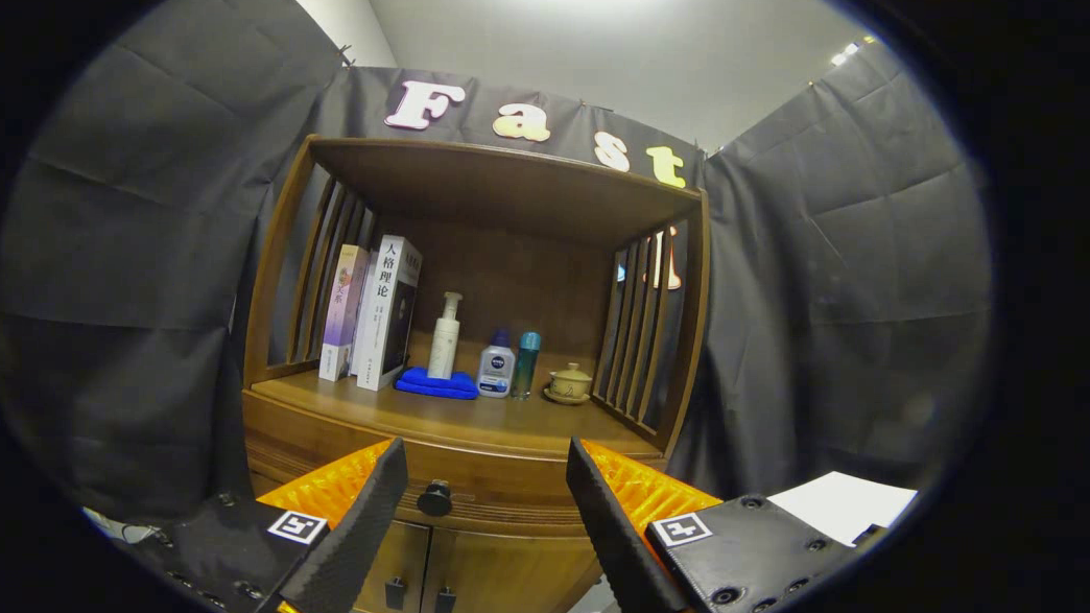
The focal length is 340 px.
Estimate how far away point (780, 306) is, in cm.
83.2
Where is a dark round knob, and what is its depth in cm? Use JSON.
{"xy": [435, 499], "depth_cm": 28.6}
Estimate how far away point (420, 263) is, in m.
0.65
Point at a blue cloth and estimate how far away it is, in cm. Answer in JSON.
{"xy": [454, 386], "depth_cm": 54.2}
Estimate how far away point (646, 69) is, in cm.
125.0
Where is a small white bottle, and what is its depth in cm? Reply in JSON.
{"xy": [496, 358], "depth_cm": 59.4}
